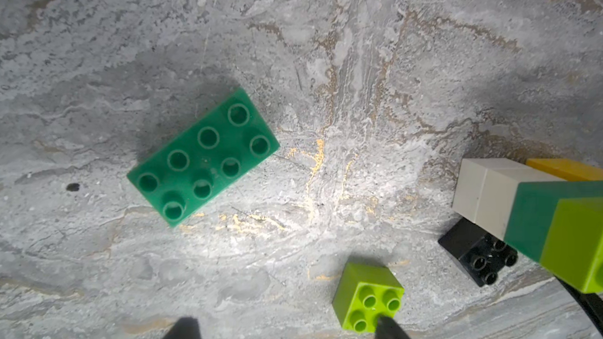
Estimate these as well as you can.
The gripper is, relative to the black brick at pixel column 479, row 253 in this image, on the left.
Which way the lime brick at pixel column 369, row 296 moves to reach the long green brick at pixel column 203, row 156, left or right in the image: left.
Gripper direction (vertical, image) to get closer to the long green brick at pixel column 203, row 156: up.
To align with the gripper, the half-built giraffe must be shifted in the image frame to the left.
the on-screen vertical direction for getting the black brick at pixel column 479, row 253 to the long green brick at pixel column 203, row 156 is up
